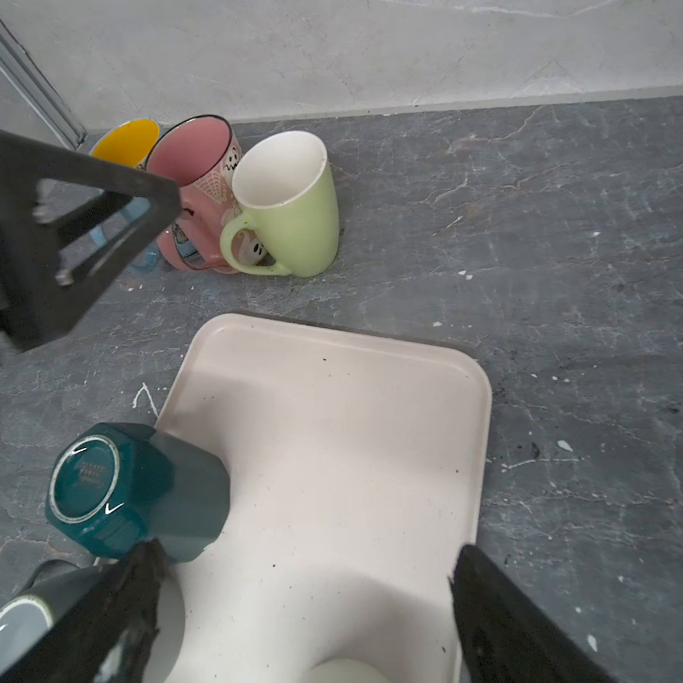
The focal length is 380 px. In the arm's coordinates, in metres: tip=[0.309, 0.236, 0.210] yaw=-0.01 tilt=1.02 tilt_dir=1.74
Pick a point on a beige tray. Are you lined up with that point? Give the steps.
Beige tray: at (342, 423)
Spot straight below the gripper: (381, 571)
Error right in the image ≈ -0.020 m
Error up in the image ≈ 0.099 m
Image right, in the arm's axes = (cos(yaw), sin(yaw)) = (cos(-0.01), sin(-0.01)) = (1.000, -0.010)
Image up, in the arm's axes = (-sin(yaw), cos(yaw)) = (0.010, 1.000)
Move = error right * image right + error up * image up = -0.020 * (1.000, -0.010) + 0.099 * (0.010, 1.000) = (-0.019, 0.099) m
Target = tip + move = (0.309, 0.236) + (-0.019, 0.099) = (0.290, 0.335) m
Length of the move = sqrt((-0.019)^2 + 0.099^2) = 0.101 m
Lined up (within 0.02 m)? 0.101 >= 0.02, so no
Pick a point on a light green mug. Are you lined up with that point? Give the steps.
Light green mug: at (282, 181)
Spot straight below the gripper: (381, 571)
Error right in the image ≈ -0.052 m
Error up in the image ≈ 0.294 m
Image right, in the arm's axes = (cos(yaw), sin(yaw)) = (cos(-0.01), sin(-0.01)) = (1.000, -0.010)
Image up, in the arm's axes = (-sin(yaw), cos(yaw)) = (0.010, 1.000)
Move = error right * image right + error up * image up = -0.052 * (1.000, -0.010) + 0.294 * (0.010, 1.000) = (-0.049, 0.295) m
Target = tip + move = (0.309, 0.236) + (-0.049, 0.295) = (0.260, 0.531) m
Length of the move = sqrt((-0.049)^2 + 0.295^2) = 0.299 m
Lined up (within 0.02 m)? 0.299 >= 0.02, so no
